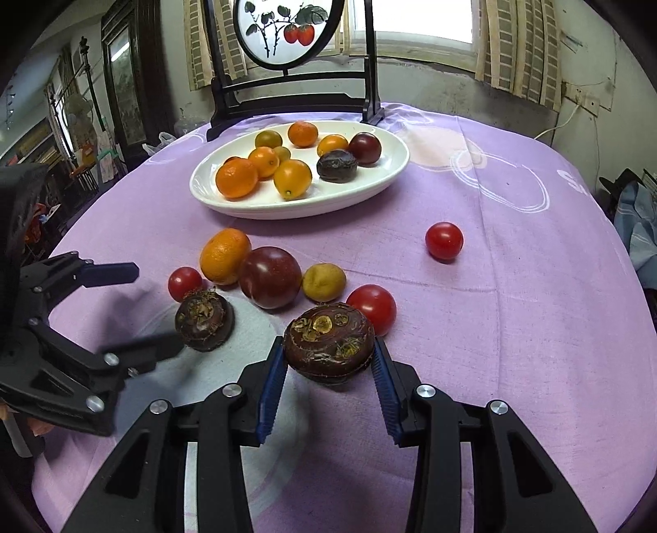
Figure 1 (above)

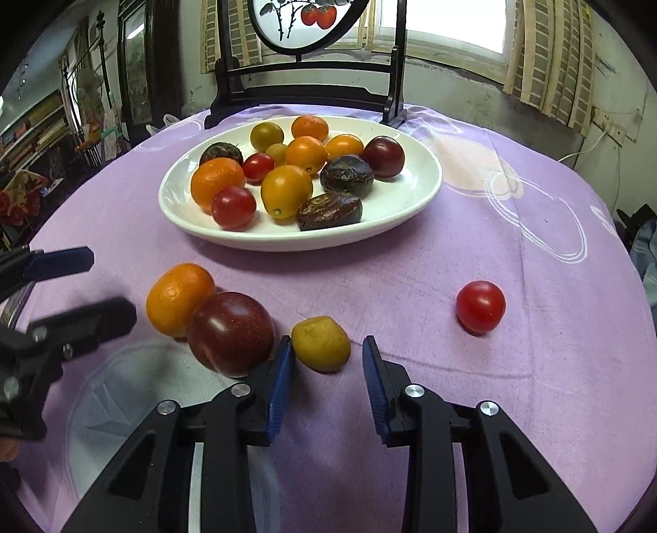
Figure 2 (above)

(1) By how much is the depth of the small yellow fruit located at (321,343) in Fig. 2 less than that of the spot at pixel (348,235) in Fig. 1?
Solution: 102 mm
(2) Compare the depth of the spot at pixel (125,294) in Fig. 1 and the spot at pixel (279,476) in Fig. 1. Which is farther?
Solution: the spot at pixel (125,294) in Fig. 1
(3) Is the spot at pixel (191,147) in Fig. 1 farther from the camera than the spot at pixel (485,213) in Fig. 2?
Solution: yep
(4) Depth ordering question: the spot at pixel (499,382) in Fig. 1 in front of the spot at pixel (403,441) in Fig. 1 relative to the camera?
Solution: nope
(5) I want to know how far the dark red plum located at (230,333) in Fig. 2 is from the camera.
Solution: 94 mm
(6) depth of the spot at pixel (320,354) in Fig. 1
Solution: 103 mm
